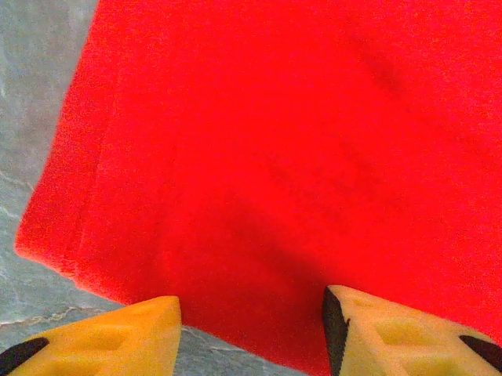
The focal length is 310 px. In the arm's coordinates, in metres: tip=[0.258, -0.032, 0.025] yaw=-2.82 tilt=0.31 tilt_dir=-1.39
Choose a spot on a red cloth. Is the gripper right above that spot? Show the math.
Red cloth: at (255, 154)
Where the gripper would land: (250, 291)
Error right in the picture ~ 0.002 m
Error up in the picture ~ 0.045 m
Picture right, in the arm's axes = (cos(yaw), sin(yaw)) = (cos(-2.82), sin(-2.82)) = (-0.949, -0.316)
Picture up, in the arm's axes = (-sin(yaw), cos(yaw)) = (0.316, -0.949)
Move = error right * picture right + error up * picture up = 0.002 * (-0.949, -0.316) + 0.045 * (0.316, -0.949) = (0.012, -0.043) m
New position = tip + move = (0.258, -0.032) + (0.012, -0.043) = (0.270, -0.075) m
Length of the move = sqrt(0.012**2 + (-0.043)**2) = 0.045 m
Lined up (within 0.02 m)? 0.045 >= 0.02, so no
